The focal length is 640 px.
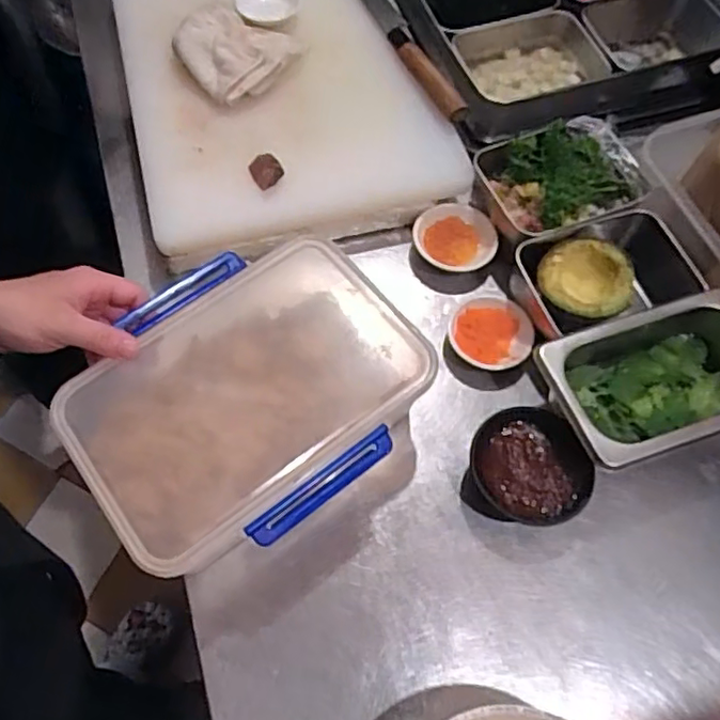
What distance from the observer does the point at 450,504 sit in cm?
51.6

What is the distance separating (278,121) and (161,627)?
0.986 metres

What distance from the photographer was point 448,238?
2.011 feet

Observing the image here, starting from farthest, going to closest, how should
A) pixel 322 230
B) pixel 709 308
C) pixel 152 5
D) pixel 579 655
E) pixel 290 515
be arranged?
pixel 152 5, pixel 322 230, pixel 709 308, pixel 579 655, pixel 290 515

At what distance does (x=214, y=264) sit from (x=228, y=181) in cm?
13.9

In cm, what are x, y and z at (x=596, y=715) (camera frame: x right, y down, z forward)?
(15.8, 24.0, 45.8)

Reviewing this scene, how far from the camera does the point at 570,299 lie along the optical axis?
57.6 centimetres

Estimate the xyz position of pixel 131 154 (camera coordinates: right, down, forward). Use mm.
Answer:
(-235, -212, 633)

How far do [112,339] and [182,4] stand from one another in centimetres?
44.1

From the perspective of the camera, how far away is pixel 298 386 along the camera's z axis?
0.529 meters

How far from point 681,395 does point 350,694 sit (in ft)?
1.144

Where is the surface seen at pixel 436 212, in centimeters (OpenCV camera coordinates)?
(7.1, -14.1, 61.6)

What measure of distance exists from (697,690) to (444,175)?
0.448 meters

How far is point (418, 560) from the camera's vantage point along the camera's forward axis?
495 mm

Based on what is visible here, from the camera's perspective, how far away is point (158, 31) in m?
0.651

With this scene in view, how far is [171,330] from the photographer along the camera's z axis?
492 millimetres

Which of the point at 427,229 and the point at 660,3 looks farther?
the point at 660,3

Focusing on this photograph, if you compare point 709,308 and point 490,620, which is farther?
point 709,308

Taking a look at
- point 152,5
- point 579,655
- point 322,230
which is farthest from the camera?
point 152,5

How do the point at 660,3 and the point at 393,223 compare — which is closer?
the point at 393,223

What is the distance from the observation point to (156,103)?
0.622 meters

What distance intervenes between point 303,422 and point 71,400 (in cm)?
18.0

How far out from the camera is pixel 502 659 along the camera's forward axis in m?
0.470
